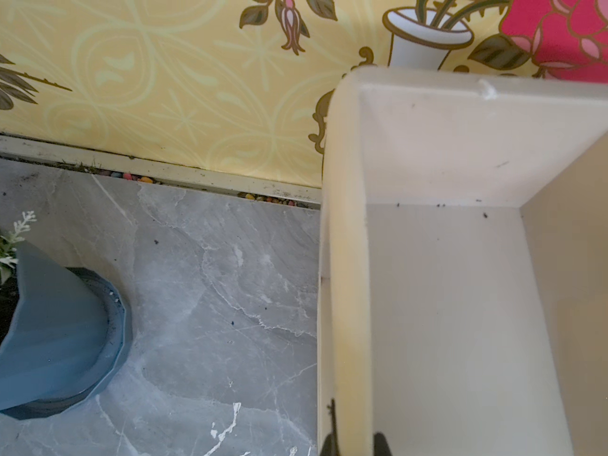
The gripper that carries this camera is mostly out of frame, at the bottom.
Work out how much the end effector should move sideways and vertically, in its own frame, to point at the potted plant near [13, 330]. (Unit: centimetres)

Left 21.2 cm; down 3.1 cm.

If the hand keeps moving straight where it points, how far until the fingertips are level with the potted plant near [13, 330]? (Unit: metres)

0.099 m.

